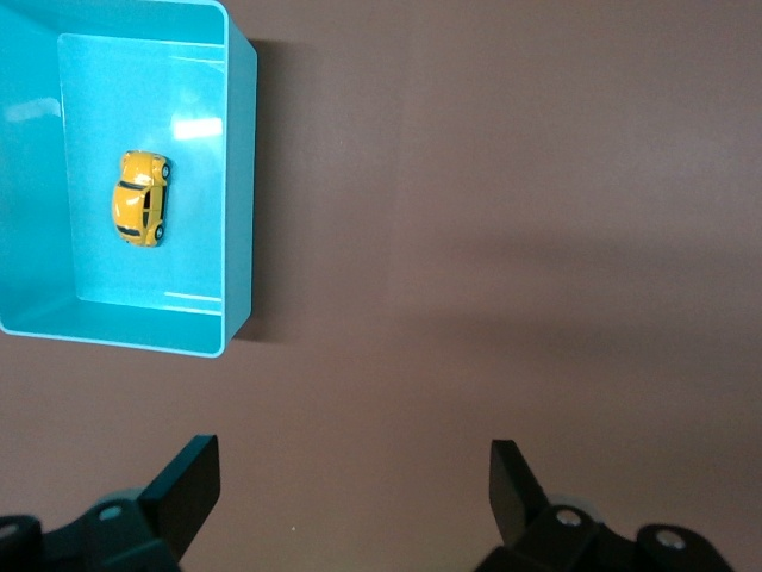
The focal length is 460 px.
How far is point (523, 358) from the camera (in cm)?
53.5
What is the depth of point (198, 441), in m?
0.143
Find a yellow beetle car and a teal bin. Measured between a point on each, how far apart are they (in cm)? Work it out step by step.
Yellow beetle car: pixel (138, 203), depth: about 49.0 cm
Teal bin: pixel (104, 78), depth: about 49.3 cm
Offset in the image plane: about 14.2 cm
Depth offset = 49.3 - 49.0 = 0.3 cm
Straight-line distance = sqrt(offset in the image plane^2 + depth offset^2) = sqrt(14.2^2 + 0.3^2) = 14.2 cm
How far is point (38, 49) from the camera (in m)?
0.466
